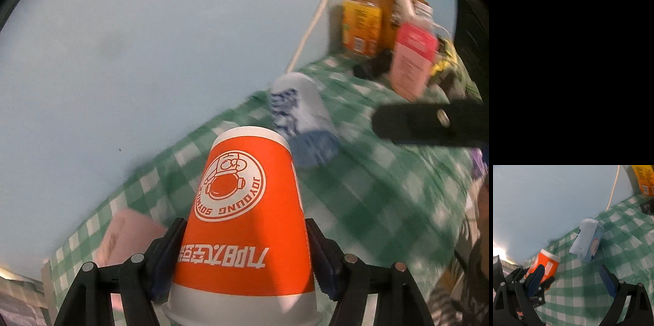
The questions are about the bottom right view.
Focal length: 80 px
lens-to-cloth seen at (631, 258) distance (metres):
0.133
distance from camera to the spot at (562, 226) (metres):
0.317
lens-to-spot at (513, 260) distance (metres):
0.552
